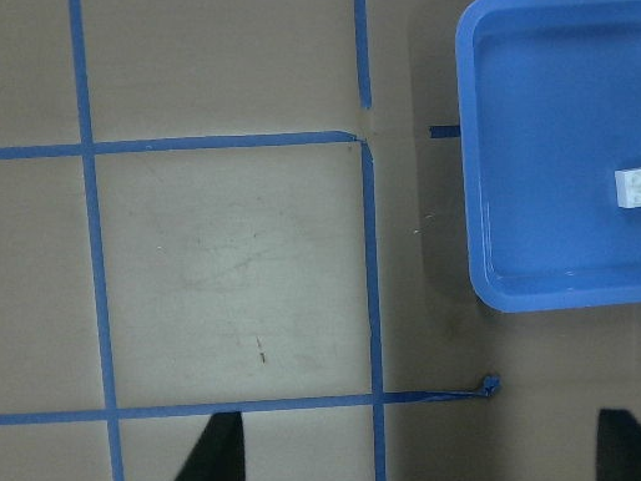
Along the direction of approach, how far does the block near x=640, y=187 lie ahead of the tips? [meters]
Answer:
0.344
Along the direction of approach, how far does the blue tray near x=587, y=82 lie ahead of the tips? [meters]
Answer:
0.364
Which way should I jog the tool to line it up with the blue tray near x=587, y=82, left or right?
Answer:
right
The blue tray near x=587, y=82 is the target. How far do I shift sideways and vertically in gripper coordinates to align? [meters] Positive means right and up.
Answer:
(+0.168, +0.128)
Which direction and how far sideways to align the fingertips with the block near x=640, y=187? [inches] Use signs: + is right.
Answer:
+8.2
